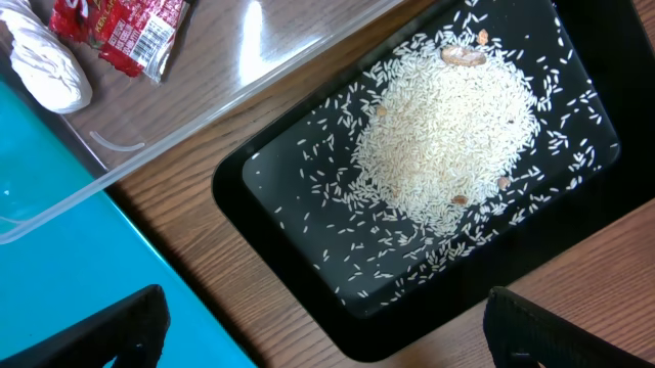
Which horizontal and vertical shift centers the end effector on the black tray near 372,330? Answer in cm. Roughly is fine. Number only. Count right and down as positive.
[4, 15]
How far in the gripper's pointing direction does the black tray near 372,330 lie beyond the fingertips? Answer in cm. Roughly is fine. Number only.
13
